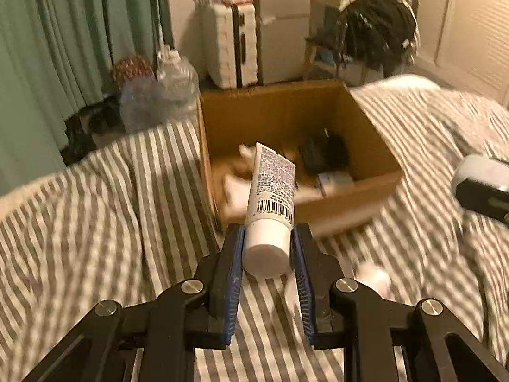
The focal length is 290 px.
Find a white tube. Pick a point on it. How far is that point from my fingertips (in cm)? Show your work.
Where the fingertips would meet: pixel (265, 234), depth ≈ 13.1 cm
White tube: pixel (270, 205), depth ≈ 12.5 cm
Forward = object depth − fingertip depth = 12.5 − 13.1 = -0.6 cm
Right of the fingertips ≈ 0.2 cm
Down from the fingertips ≈ -1.5 cm
Straight-line distance = √(forward² + right² + down²) = √((-0.6)² + 0.2² + (-1.5)²) = 1.6 cm
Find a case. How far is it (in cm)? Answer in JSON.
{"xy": [486, 172], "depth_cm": 14.2}
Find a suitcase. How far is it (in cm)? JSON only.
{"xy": [227, 44], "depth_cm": 166.9}
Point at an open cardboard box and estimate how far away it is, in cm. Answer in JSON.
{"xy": [370, 183], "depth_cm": 28.1}
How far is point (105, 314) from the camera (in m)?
0.061
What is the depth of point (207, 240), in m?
0.331
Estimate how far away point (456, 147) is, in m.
0.486
